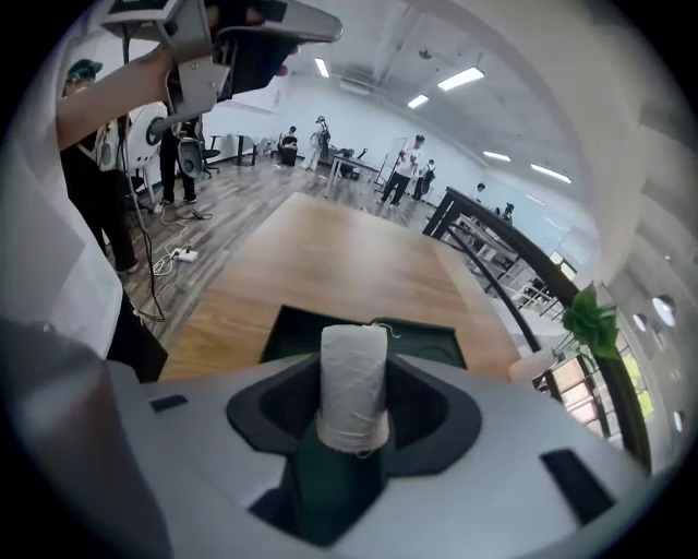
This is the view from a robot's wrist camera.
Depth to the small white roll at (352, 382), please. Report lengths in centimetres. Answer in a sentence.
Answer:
The depth of the small white roll at (352, 382) is 9.1cm.
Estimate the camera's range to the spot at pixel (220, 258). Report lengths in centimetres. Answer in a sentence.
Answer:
From the lens, the spot at pixel (220, 258) is about 119.9cm away.
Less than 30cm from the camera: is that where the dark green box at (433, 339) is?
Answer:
yep
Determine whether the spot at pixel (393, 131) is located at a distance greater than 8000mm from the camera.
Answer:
nope
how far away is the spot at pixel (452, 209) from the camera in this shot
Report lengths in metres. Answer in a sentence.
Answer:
The depth of the spot at pixel (452, 209) is 1.010m.
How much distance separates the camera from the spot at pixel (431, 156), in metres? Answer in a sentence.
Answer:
In this image, the depth of the spot at pixel (431, 156) is roughly 4.722m.
